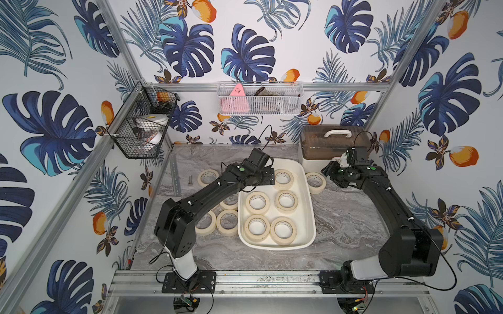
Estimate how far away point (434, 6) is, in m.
0.71
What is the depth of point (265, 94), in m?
0.94
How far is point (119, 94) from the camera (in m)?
0.81
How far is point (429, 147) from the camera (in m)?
0.75
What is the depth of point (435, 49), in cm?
73.3
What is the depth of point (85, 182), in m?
0.59
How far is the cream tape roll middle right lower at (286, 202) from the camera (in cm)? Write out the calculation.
True size: about 11.1 cm
Edge pixels: (278, 193), (294, 210)
Apparent size = sqrt((294 - 278)^2 + (210 - 193)^2) = 23 px
Focal length: about 200 px
Distance from the camera = focal length * true size / apparent size = 200 * 11.1 / 23 = 96.5 cm
